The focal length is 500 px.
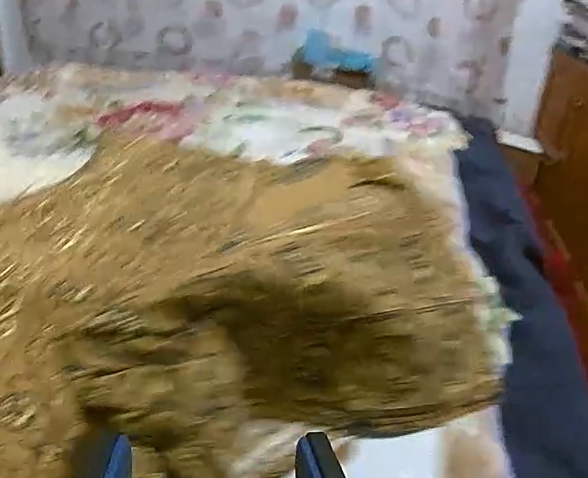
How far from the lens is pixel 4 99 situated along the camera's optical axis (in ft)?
3.744

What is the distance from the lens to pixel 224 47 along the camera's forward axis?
6.525 ft

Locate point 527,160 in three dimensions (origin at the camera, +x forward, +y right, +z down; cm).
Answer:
(188.4, 95.9, -34.7)

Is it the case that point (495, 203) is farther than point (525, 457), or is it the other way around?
point (495, 203)

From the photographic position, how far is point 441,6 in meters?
1.771

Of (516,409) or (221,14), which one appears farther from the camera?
(221,14)

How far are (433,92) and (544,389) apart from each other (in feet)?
5.270

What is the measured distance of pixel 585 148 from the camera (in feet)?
4.872

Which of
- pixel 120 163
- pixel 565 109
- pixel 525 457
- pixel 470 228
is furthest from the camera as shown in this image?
pixel 565 109

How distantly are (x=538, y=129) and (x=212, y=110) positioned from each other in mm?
1428

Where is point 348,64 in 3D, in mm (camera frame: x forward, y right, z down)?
(1805, 219, -657)

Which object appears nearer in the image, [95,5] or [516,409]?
[516,409]

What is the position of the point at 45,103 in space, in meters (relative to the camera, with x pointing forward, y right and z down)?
(1.178, -0.635, -0.382)

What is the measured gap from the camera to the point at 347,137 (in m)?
1.123

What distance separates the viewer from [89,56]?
6.684 ft

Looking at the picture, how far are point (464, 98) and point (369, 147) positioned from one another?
1.080 metres

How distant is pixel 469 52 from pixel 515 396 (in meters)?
1.648

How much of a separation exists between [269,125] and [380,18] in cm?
104.2

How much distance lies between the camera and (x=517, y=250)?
83.3cm

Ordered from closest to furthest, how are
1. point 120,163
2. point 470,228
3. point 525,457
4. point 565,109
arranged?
point 120,163, point 525,457, point 470,228, point 565,109

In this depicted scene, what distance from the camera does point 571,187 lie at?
1.566 metres

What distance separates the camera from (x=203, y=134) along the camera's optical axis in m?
1.063

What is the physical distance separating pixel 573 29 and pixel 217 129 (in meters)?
1.481
